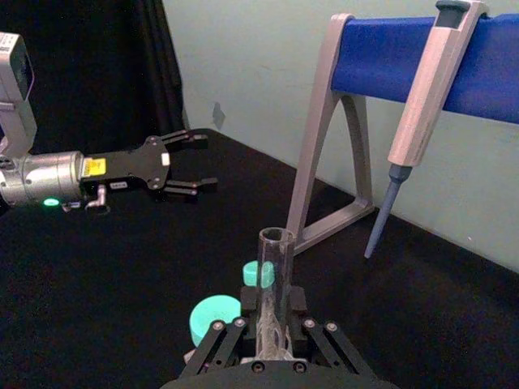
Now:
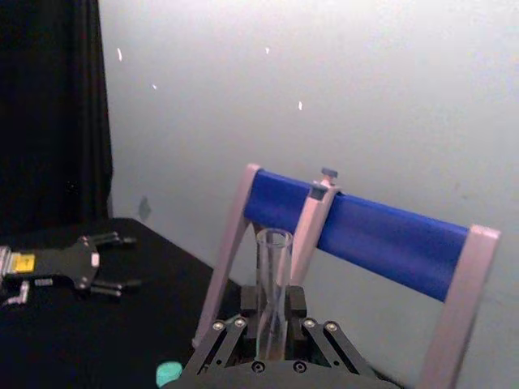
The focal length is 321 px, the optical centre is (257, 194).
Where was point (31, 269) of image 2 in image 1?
[103, 172]
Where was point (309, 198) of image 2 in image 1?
[435, 29]
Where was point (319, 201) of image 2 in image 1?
[454, 28]
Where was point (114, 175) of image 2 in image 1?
[184, 86]
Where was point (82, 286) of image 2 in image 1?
[155, 186]
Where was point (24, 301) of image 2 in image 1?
[103, 203]
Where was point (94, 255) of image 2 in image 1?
[164, 155]
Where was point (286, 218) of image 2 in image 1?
[394, 77]
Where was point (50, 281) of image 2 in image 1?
[125, 184]
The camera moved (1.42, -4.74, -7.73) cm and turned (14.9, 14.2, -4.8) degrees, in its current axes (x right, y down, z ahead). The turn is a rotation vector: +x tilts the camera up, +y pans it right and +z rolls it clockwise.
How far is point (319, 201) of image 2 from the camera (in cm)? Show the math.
In image 1: (454, 28)
Lens distortion: small
Corrected for the turn = (454, 28) rotated by (-14.9, -14.2, 4.8) degrees = (354, 145)
Shift in y = 145 - 201 = -56 px
Pixels from centre = 145 - 194 = -49 px
Depth = (focal length * move down - pixels from centre * move ahead) / shift = (321 * (-4.74) - (-49) * (-7.73)) / (-56) = (-1521.54 - 378.77) / (-56) = -1900.31 / (-56) = 33.9 cm
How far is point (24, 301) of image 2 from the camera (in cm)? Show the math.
In image 1: (103, 203)
Lens distortion: small
Corrected for the turn = (103, 203) rotated by (-14.9, -14.2, 4.8) degrees = (-25, 279)
Shift in x = -25 - 24 = -49 px
Pixels from centre = -25 - 257 = -282 px
Depth = (focal length * move right - pixels from centre * move ahead) / shift = (321 * 1.42 - (-282) * (-7.73)) / (-49) = (455.82 - 2179.86) / (-49) = -1724.04 / (-49) = 35.2 cm
